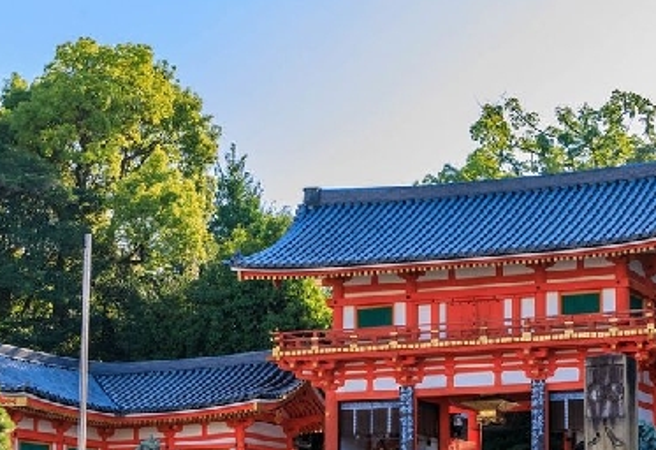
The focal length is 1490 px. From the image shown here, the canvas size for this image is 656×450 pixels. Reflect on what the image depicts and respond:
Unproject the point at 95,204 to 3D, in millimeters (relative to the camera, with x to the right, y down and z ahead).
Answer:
(-8210, -689, 53843)

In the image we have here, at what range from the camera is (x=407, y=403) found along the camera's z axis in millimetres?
37310

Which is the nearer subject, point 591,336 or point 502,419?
point 591,336

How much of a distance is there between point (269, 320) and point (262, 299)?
152 centimetres

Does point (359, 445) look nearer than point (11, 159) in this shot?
Yes

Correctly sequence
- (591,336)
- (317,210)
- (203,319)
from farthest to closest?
(203,319)
(317,210)
(591,336)

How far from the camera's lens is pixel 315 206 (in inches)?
1697

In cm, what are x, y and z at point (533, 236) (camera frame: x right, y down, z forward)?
(525, 28, 3782)

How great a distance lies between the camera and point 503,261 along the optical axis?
36.9 m

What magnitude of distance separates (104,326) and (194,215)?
16.4 feet

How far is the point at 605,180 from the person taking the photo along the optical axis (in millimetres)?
40189

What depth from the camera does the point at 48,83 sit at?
5474 cm

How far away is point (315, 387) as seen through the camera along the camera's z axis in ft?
130

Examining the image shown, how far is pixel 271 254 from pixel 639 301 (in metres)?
9.81

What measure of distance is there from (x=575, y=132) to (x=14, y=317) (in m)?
22.0

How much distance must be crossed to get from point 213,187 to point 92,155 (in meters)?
10.1

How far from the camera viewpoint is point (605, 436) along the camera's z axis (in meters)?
21.0

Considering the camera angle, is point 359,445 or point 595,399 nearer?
point 595,399

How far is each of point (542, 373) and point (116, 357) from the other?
20.4 metres

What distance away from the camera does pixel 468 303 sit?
38500 millimetres

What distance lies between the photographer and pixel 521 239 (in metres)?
37.7

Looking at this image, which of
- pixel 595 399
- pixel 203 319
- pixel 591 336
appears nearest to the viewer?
pixel 595 399

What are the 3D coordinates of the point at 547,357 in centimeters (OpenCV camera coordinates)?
(543, 327, 3639)
